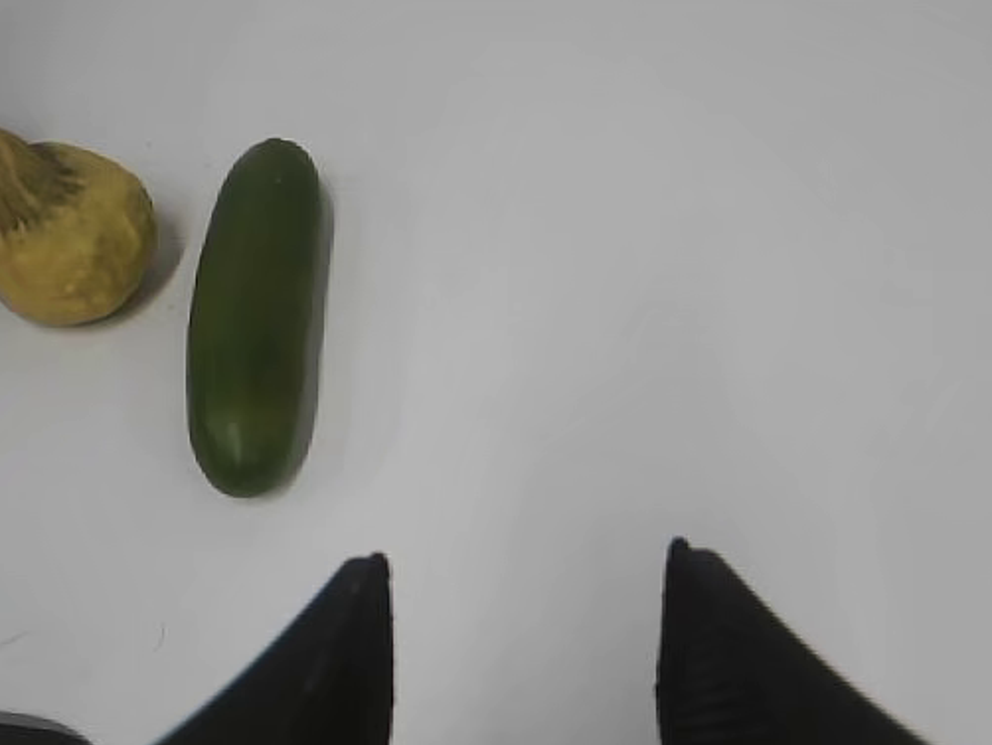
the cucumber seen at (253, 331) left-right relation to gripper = left
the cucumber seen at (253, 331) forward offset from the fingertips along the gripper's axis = 25.2 cm
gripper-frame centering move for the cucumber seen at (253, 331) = left 10.0 cm, then down 4.9 cm
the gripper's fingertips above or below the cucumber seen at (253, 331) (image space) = below
